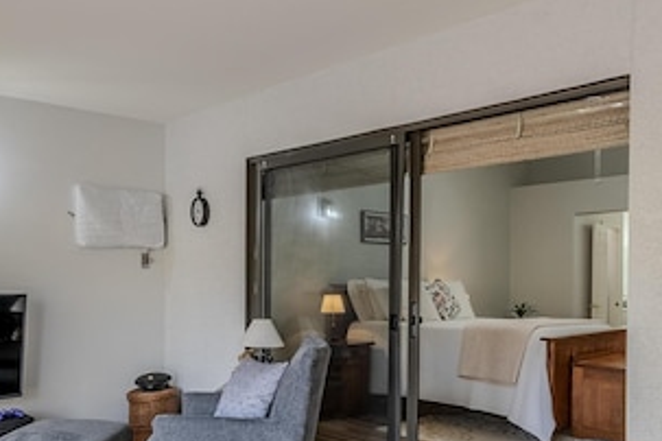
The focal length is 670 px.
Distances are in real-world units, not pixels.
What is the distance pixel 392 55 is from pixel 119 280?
261 cm

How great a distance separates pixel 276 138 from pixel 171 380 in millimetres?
2065

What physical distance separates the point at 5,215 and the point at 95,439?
1.91m

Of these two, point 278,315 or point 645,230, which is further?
point 278,315

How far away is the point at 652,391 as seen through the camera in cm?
250

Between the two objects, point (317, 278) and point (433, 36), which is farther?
point (317, 278)

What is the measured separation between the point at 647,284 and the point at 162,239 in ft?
11.6

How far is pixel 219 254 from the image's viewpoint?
15.3ft

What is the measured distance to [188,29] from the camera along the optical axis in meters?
3.34

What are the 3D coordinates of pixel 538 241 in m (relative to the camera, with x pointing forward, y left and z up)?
(7.62, -2.36, -0.26)

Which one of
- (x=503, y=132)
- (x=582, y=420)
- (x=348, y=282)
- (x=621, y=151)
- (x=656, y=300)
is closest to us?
(x=656, y=300)

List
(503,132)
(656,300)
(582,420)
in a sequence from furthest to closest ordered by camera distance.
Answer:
(582,420)
(503,132)
(656,300)

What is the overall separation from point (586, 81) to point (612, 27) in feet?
0.73

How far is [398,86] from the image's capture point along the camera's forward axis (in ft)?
11.7

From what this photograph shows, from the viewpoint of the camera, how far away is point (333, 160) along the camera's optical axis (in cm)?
397

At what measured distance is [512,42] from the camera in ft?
10.1

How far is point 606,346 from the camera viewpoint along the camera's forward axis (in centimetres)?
532

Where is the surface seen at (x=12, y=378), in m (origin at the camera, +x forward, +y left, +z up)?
(4.02, 1.96, -0.98)

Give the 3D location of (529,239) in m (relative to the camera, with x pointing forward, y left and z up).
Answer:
(7.70, -2.29, -0.24)

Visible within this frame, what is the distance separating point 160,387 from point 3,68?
2.34m

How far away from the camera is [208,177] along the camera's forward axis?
481 centimetres

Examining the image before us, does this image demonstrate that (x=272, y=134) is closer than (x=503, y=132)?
No

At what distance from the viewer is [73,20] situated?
3210 millimetres
